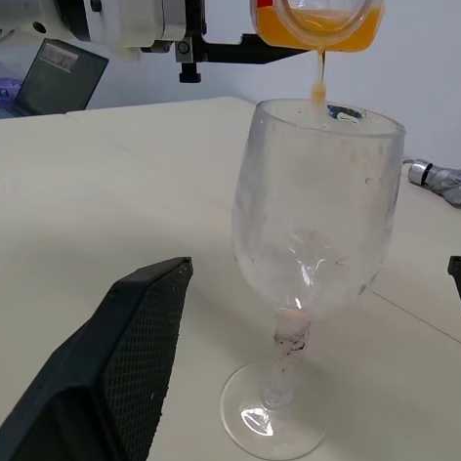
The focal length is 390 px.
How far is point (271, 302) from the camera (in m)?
0.169
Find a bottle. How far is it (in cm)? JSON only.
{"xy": [340, 24], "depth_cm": 15.2}
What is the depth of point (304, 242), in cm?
15.1
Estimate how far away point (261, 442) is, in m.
0.215
